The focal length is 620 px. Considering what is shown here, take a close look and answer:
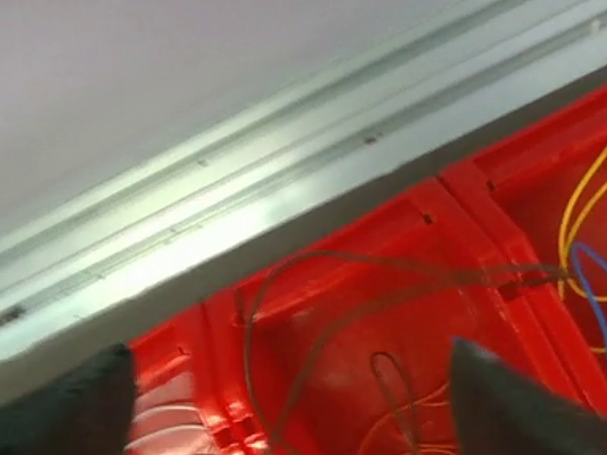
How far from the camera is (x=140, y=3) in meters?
0.234

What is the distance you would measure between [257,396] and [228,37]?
0.524ft

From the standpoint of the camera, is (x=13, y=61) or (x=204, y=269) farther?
(x=204, y=269)

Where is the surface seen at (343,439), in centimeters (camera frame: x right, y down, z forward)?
(2.0, 10.7, 30.5)

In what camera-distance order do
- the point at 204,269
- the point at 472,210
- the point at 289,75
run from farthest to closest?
the point at 289,75, the point at 204,269, the point at 472,210

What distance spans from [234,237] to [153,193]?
0.069 meters

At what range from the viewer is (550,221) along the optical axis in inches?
10.62

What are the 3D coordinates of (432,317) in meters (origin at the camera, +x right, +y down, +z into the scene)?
(0.063, 0.044, 0.304)

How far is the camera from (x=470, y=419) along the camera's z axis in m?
0.125

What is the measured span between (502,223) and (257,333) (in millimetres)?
115

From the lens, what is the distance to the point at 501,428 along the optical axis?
0.107 metres

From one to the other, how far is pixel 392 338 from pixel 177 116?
165 millimetres

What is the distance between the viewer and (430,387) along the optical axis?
0.303 m

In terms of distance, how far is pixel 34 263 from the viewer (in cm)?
36.7

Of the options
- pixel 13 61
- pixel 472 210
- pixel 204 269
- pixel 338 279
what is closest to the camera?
pixel 13 61

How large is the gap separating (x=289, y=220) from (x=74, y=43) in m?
0.134

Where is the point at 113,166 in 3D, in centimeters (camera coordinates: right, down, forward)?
(-11.2, -3.6, 36.8)

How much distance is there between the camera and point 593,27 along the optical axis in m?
0.327

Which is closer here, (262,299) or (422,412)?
(262,299)

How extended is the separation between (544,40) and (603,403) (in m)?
0.196

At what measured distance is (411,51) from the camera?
356mm

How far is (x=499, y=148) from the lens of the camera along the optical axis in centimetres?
27.7
